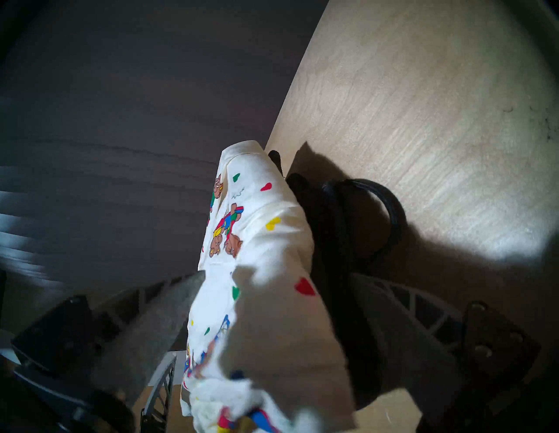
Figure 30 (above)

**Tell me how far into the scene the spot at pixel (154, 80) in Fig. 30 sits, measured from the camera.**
around 659 mm

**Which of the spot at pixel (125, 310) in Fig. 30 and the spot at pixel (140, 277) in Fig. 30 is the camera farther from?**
the spot at pixel (140, 277) in Fig. 30

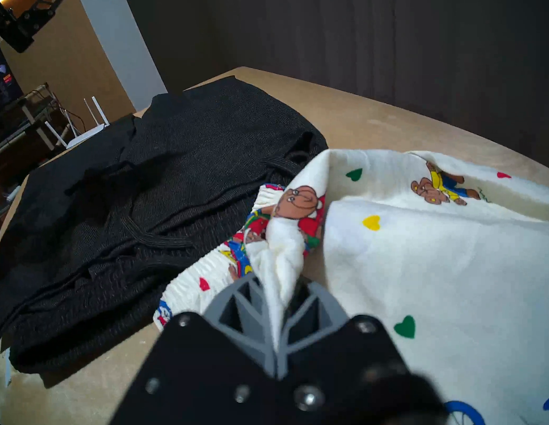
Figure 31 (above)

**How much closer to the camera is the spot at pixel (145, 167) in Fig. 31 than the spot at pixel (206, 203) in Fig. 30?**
839 mm

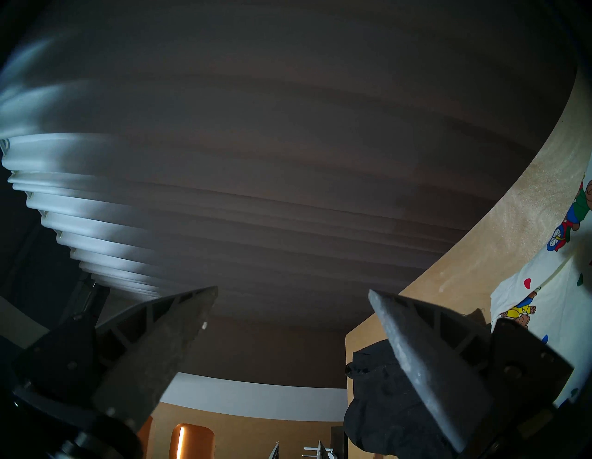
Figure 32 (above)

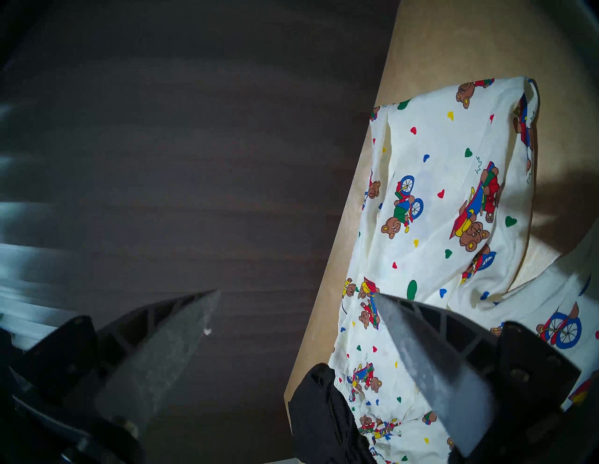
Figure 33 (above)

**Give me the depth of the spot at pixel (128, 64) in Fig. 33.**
around 577 mm

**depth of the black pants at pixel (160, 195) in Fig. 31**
around 257 mm

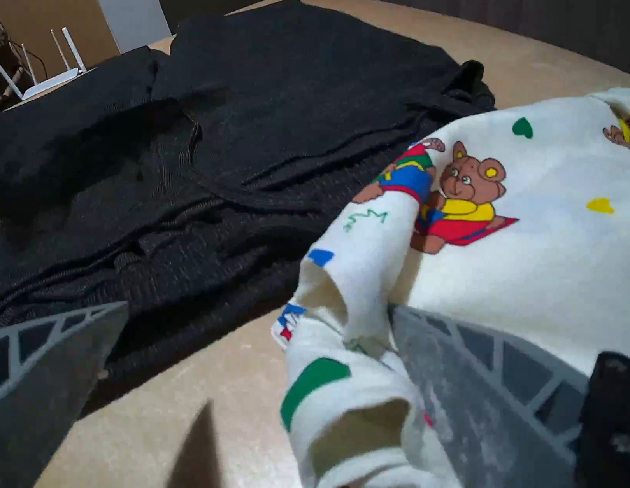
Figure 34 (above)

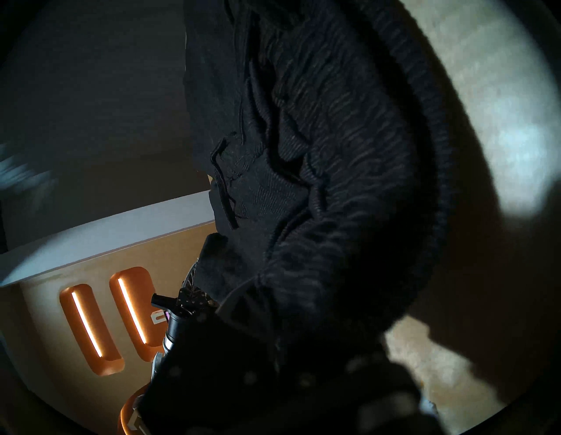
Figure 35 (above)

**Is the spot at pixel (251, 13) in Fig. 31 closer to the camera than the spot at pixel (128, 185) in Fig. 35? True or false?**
true

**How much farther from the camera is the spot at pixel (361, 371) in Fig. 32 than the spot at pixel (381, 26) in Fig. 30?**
359 mm

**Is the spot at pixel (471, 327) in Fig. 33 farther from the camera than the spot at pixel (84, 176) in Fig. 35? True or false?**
false

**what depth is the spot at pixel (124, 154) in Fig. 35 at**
around 1765 mm

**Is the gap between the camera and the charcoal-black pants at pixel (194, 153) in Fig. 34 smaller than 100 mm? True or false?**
false

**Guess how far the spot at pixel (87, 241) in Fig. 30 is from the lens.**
around 1172 mm

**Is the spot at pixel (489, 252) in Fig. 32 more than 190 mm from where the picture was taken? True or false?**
true

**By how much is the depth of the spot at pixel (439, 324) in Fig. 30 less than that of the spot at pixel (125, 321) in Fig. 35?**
1674 mm

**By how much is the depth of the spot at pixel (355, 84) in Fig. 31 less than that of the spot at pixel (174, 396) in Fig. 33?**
622 mm

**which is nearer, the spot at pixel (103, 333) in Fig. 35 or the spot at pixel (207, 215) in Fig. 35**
the spot at pixel (207, 215) in Fig. 35

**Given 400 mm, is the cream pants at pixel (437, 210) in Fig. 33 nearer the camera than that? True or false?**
true

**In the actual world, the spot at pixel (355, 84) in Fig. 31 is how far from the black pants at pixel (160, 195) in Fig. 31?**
around 980 mm

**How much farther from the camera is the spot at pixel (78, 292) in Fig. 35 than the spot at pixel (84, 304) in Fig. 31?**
1493 mm

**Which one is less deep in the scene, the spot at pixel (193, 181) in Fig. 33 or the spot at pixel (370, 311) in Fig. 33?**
the spot at pixel (370, 311) in Fig. 33

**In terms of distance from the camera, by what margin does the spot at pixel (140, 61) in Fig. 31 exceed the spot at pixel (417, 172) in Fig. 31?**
around 1071 mm

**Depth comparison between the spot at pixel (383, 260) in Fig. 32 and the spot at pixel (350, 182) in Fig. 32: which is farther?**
the spot at pixel (383, 260) in Fig. 32

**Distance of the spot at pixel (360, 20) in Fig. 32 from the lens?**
around 473 mm

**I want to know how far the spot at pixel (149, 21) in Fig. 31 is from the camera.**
around 1646 mm

